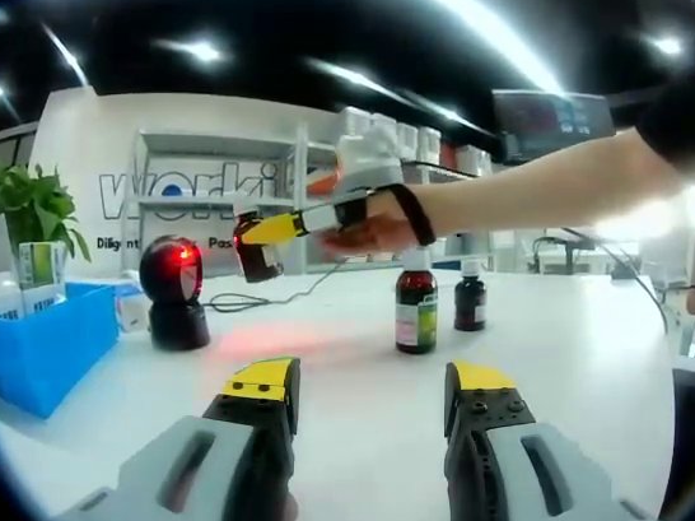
**distance camera the point at 584,181
In meters, please. Tell me briefly.**
Looking through the camera, the point at 584,181 is about 0.189 m away.

**How far away from the viewer does the point at 196,282 sit? In meters, please. Tell me briefly.**
From the lens, the point at 196,282 is about 0.304 m away.

**Find the real distance, not the image one, between the point at 196,282 and the point at 541,204. In meters, please. Tell me briefly.**
The real-world distance between the point at 196,282 and the point at 541,204 is approximately 0.414 m.

**Range to the point at 396,237? In meters, please. Tell me briefly.**
The depth of the point at 396,237 is 0.301 m.

**How far does the camera sit from the point at 232,366? In meters, please. Tell me briefly.**
In this image, the depth of the point at 232,366 is roughly 0.260 m.

**Is the point at 568,184 at less than 0.4 m from the camera? Reply YES or NO.**
YES

